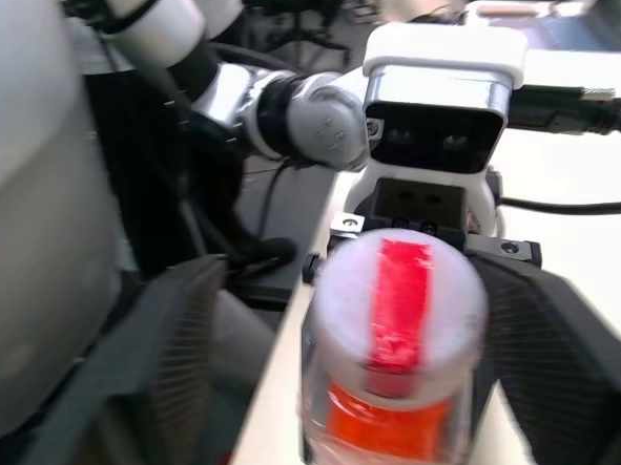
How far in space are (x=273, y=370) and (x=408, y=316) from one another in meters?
0.221

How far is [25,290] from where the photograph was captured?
28.0cm

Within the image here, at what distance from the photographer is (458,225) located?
0.147 metres

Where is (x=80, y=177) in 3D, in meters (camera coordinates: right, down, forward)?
(-0.169, -0.040, 0.299)

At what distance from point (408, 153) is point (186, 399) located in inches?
4.42

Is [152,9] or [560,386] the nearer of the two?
[560,386]

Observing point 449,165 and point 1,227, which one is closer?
point 449,165

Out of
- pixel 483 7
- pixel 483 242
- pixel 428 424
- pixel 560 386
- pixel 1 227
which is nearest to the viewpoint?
pixel 560 386

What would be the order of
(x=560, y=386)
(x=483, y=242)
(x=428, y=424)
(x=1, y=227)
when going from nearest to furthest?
(x=560, y=386), (x=428, y=424), (x=483, y=242), (x=1, y=227)

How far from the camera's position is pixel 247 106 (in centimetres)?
32.5

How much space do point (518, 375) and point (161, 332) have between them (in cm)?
6.5

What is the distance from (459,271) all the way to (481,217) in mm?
90

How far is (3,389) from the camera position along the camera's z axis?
1.000 feet

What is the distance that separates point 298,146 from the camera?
1.024 ft

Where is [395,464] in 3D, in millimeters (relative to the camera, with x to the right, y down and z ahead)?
(21, 58, 104)

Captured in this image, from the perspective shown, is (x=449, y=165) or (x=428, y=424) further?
(x=449, y=165)

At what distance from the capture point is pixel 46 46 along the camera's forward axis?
0.247m

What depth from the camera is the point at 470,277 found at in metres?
0.093

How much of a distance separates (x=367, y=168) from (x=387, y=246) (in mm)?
79

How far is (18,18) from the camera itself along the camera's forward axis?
22.7 cm

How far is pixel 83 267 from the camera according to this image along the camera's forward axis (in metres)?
0.332

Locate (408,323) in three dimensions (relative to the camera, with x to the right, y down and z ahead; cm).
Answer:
(2.0, 1.9, 8.6)
